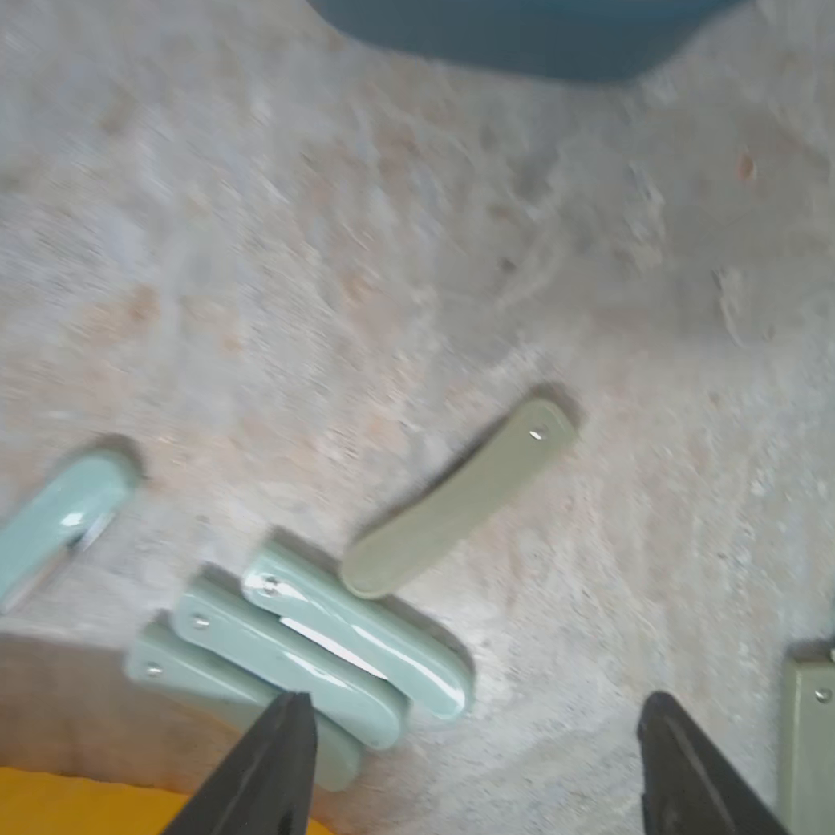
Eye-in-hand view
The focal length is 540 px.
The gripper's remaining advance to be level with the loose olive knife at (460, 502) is 10.8 centimeters.
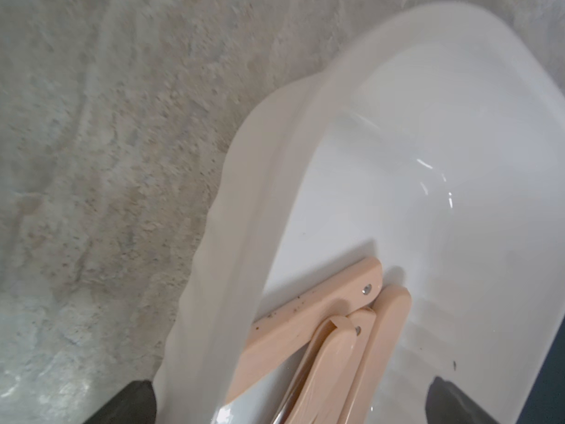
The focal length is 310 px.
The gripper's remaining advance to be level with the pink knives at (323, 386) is 4.3 centimeters.
